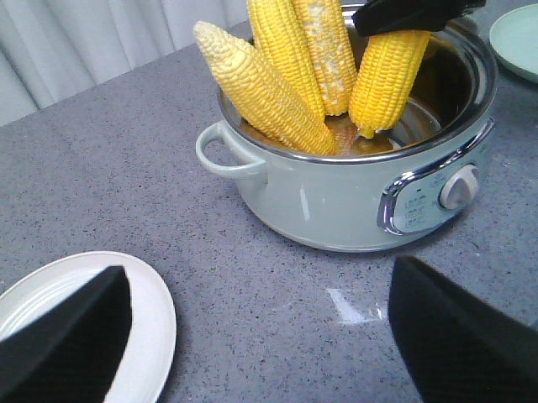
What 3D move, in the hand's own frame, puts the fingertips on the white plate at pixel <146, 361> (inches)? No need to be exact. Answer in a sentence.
The hand-frame displacement from the fingertips to the white plate at pixel <146, 361> is 4 inches left, 8 inches down and 7 inches forward.
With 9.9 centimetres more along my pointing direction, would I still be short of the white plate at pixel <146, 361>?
Yes.
